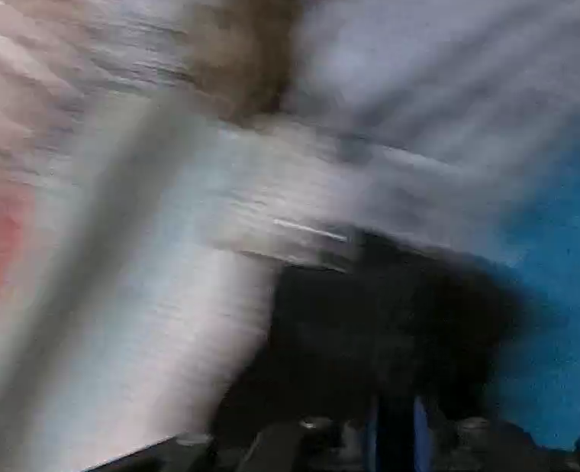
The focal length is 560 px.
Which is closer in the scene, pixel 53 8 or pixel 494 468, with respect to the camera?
pixel 494 468

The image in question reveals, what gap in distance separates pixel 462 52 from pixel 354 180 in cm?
7.8

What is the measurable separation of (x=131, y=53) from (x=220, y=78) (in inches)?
23.95

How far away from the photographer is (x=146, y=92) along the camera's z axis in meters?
0.70

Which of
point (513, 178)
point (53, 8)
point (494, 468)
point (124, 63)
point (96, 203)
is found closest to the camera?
point (494, 468)

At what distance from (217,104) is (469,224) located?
0.944ft

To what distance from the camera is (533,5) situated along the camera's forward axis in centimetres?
21.1

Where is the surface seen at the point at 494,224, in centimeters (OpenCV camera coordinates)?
(8.1, -0.5, 21.7)

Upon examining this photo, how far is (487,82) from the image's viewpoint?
22.1cm

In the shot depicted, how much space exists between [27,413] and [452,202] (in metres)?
0.59

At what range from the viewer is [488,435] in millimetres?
88

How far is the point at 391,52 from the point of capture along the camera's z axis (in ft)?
0.79

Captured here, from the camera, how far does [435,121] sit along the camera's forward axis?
23.4 cm

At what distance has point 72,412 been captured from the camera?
0.48 metres

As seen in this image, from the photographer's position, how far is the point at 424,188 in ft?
0.79

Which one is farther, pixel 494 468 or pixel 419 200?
pixel 419 200

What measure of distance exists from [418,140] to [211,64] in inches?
9.60

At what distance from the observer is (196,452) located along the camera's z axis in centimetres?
8.4

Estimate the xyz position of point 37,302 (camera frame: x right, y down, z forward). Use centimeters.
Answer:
(-32.3, 7.9, 66.7)

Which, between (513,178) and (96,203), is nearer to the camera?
(513,178)

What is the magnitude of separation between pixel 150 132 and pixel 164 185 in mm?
125

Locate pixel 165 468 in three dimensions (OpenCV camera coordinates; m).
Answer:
(-0.020, 0.034, 0.078)

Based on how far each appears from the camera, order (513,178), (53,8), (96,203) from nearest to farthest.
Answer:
(513,178) < (96,203) < (53,8)
